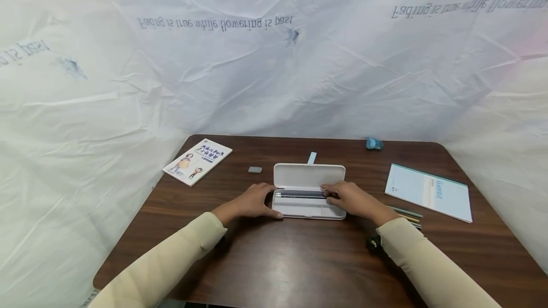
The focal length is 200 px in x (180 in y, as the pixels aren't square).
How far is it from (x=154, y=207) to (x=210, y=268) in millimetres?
266

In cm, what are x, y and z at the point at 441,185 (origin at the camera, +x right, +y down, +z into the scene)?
(50.7, 11.1, 59.6)

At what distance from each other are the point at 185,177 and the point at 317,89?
0.532 metres

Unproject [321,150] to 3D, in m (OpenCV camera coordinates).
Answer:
(0.181, -0.008, 0.746)

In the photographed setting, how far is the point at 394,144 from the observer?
743 mm

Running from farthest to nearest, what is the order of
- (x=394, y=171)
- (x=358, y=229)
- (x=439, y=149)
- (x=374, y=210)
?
1. (x=439, y=149)
2. (x=394, y=171)
3. (x=358, y=229)
4. (x=374, y=210)

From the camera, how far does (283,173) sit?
58.1cm

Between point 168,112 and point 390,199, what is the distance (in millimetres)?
775

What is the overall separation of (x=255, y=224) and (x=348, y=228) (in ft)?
0.809

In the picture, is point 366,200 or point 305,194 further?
point 305,194

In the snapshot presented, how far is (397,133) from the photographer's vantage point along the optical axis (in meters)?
0.714

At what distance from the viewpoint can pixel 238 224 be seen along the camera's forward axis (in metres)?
0.545

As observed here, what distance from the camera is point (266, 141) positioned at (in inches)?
32.22

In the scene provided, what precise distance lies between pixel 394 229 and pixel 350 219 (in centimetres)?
14.7

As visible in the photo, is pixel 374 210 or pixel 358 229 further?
pixel 358 229

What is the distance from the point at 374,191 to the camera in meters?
0.592

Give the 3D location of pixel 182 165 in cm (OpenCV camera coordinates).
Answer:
(-32.4, 5.0, 70.5)

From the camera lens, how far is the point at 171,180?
2.194 feet

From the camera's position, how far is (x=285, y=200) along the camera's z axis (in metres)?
0.581

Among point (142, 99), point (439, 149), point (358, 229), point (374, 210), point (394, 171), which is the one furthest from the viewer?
point (439, 149)

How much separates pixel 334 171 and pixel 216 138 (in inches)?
20.84

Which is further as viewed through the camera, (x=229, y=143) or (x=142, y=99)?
(x=229, y=143)

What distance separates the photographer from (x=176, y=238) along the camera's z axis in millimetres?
386
